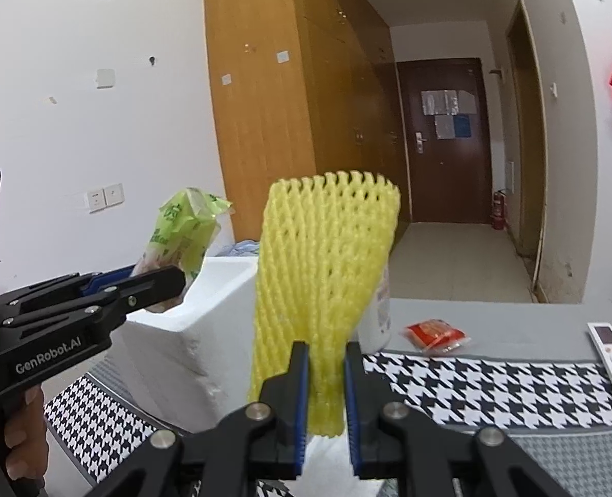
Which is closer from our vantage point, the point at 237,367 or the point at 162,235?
the point at 162,235

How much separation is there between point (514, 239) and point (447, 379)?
9.643ft

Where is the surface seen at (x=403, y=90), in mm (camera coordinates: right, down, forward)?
(1149, -1945, 3341)

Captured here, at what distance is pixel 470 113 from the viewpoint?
3062 mm

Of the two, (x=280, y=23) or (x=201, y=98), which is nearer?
(x=280, y=23)

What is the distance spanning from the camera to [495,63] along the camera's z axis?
2658 mm

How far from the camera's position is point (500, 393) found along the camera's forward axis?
0.943 feet

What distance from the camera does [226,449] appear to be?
61mm

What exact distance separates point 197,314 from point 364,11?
305.9 centimetres

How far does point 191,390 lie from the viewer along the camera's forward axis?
26.5cm

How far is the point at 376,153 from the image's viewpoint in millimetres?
2439

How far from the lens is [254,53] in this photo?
139.7 centimetres

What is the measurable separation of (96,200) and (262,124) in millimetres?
886

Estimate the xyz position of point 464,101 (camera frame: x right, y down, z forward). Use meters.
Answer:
(1.819, -1.766, 3.042)

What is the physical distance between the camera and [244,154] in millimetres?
1627

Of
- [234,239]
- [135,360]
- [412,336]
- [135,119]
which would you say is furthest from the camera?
[234,239]

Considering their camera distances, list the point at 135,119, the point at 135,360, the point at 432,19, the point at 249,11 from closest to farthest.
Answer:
the point at 135,360, the point at 135,119, the point at 249,11, the point at 432,19

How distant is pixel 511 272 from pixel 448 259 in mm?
600

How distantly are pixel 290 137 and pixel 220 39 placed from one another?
0.766 meters

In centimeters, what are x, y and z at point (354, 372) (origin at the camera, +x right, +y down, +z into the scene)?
(1.6, 4.0, 9.6)

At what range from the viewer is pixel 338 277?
116 mm

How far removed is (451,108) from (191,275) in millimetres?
3836
